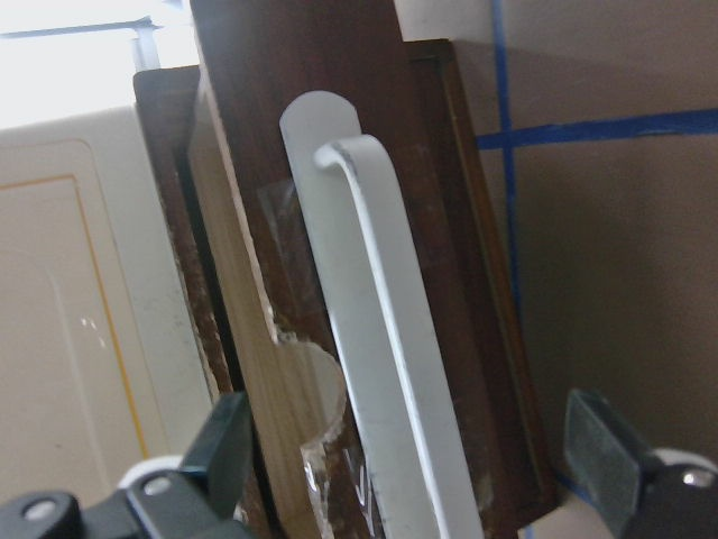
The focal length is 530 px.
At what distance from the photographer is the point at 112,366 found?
0.284 meters

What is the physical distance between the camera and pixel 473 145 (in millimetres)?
357

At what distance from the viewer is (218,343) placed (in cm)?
29.8

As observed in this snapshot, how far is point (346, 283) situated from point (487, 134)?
21.2 cm

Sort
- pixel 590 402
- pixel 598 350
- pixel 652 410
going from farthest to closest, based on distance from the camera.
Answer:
pixel 598 350 > pixel 652 410 > pixel 590 402

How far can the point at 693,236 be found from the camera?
23.2 centimetres

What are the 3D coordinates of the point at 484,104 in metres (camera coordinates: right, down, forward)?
(0.075, -0.106, 0.342)

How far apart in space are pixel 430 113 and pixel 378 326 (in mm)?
213

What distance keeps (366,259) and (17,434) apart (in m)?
0.216

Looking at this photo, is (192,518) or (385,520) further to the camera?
(385,520)

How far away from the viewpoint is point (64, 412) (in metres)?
0.274

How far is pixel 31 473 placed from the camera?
0.265 m

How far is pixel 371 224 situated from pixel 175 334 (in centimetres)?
18.3

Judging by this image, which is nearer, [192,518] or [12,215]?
[192,518]

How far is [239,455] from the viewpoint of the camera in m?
0.125

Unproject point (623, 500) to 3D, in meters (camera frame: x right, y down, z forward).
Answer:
(0.051, 0.047, 0.106)

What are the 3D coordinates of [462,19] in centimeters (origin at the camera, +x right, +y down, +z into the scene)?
(6.1, -16.0, 33.9)

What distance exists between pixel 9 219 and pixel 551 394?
1.119ft

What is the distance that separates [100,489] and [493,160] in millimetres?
300

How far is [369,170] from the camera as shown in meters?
0.161

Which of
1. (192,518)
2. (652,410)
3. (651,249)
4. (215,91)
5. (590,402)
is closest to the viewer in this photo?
(192,518)

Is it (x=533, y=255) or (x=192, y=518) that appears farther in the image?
(x=533, y=255)

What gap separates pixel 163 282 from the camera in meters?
0.296
